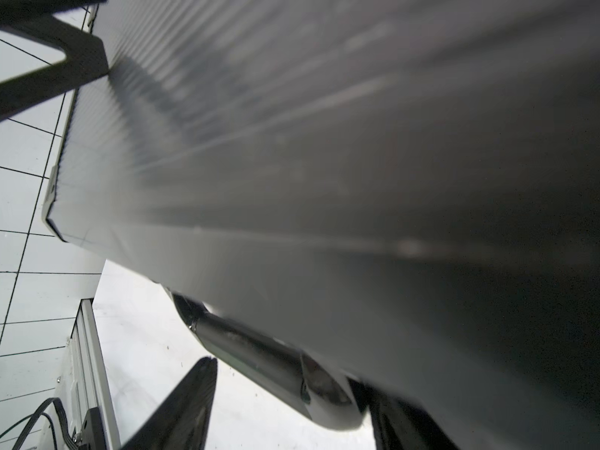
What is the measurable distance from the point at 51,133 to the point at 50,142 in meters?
0.013

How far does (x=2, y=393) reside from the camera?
16.66 inches

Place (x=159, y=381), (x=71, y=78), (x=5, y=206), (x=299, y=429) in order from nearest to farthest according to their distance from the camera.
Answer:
(x=71, y=78) → (x=299, y=429) → (x=159, y=381) → (x=5, y=206)

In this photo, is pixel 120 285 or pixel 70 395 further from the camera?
pixel 70 395

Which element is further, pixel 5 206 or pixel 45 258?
pixel 45 258

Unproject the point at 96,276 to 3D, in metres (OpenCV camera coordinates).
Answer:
(-0.377, 0.089, 0.456)

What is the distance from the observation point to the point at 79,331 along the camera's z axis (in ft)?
1.422

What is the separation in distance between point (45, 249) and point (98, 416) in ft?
0.867

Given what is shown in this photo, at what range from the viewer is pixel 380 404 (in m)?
0.078

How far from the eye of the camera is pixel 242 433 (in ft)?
0.497

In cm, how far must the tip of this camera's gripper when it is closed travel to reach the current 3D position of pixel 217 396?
11.2

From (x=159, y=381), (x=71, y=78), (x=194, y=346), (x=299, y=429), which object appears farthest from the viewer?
(x=159, y=381)

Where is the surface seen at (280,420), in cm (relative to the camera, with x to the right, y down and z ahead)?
(-1.1, 9.8, 13.6)

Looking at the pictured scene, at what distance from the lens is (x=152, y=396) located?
0.236m

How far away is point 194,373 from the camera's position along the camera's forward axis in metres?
0.081

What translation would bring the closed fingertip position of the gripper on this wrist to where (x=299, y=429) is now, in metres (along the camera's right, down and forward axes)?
(0.002, 0.046, 0.032)

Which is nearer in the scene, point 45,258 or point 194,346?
point 194,346

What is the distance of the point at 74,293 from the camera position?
44.2 cm

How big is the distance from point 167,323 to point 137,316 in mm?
85

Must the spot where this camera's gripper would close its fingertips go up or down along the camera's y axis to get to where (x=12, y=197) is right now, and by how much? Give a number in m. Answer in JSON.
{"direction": "up", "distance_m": 0.088}

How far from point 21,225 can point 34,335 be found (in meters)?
0.191

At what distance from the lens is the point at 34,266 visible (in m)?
0.394

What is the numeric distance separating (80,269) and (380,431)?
549 mm

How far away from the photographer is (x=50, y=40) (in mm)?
102

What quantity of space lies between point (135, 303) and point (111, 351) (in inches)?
3.50

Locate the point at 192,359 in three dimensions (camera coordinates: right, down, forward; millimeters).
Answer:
(-86, 101, 201)
